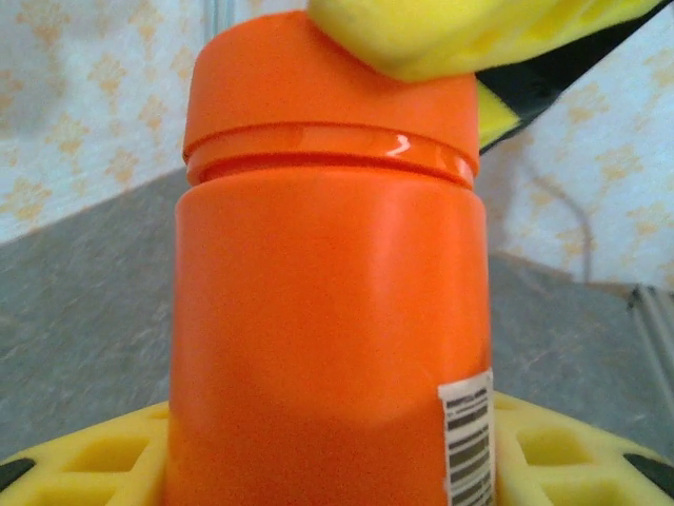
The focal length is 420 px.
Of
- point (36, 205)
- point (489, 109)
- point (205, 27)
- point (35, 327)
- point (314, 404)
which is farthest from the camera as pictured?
point (205, 27)

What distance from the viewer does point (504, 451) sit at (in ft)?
0.20

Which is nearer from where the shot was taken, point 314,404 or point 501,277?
point 314,404

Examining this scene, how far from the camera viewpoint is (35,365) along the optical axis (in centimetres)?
33.8

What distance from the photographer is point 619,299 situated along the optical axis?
0.57m

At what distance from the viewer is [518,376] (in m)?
0.41

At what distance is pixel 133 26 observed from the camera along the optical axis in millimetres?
540

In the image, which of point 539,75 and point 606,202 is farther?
point 606,202

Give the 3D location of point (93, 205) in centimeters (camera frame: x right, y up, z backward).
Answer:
(-32.6, 6.7, -56.2)

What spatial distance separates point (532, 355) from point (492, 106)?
40.5 cm

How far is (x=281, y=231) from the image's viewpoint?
0.05 m

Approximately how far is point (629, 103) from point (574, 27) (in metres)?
0.59

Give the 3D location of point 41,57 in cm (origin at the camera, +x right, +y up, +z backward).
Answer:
(-31.7, 21.4, -44.7)

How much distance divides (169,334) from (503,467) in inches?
14.97

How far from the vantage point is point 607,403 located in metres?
0.40

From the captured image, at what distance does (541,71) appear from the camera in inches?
4.43

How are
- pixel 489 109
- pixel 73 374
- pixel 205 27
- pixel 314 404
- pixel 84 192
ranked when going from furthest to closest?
pixel 205 27
pixel 84 192
pixel 73 374
pixel 489 109
pixel 314 404

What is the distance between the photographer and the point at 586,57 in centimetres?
10.9

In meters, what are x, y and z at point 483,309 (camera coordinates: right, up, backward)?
(0.023, -0.008, -0.062)

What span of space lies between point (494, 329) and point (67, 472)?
1.549 ft

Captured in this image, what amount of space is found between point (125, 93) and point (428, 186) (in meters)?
0.62

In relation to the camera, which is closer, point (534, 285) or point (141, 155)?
point (534, 285)

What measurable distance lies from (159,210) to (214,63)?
56.3 centimetres
